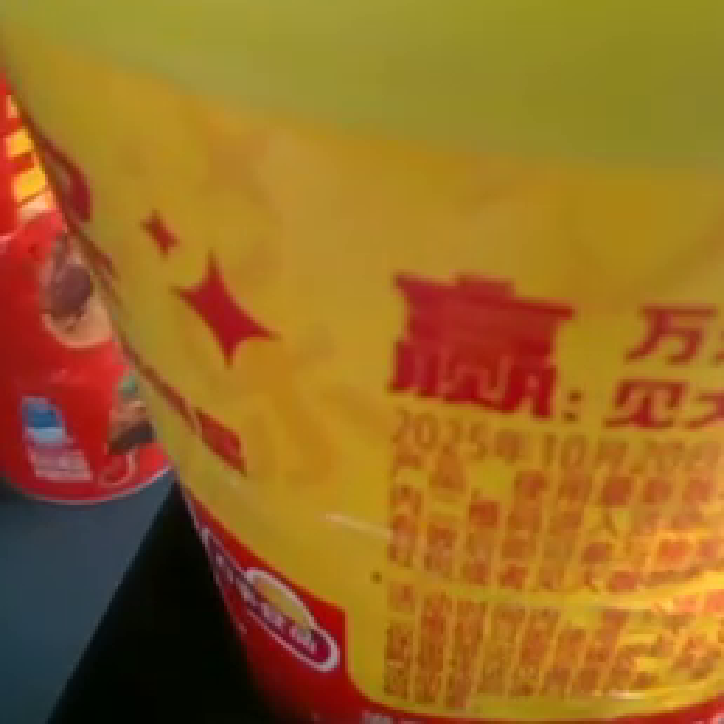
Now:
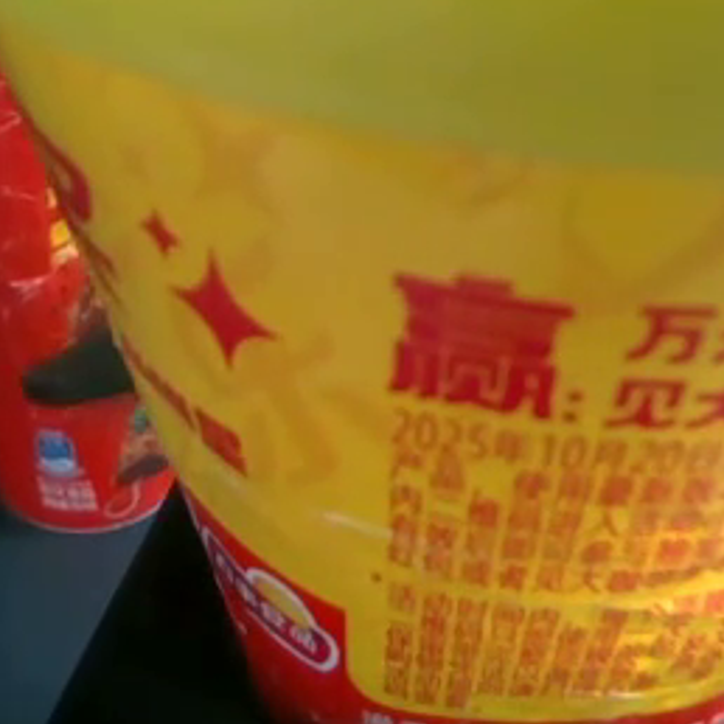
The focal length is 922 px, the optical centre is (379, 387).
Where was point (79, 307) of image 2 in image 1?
[53, 266]
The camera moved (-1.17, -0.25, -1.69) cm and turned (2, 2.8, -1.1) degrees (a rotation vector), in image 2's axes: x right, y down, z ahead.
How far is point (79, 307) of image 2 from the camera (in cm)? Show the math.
Same point in image 1: (53, 266)
Lens distortion: small
With the camera's turn undone = (53, 266) rotated by (-2, -2.8, 1.1) degrees = (5, 290)
Shift in x = 5 - 79 = -74 px
Pixels from centre = 5 - 379 = -374 px
Depth = (focal length · move right - pixels from centre · move ahead) / shift = (922 · (-1.17) - (-374) · (-1.69)) / (-74) = (-1078.74 - 632.06) / (-74) = -1710.8 / (-74) = 23.1 cm
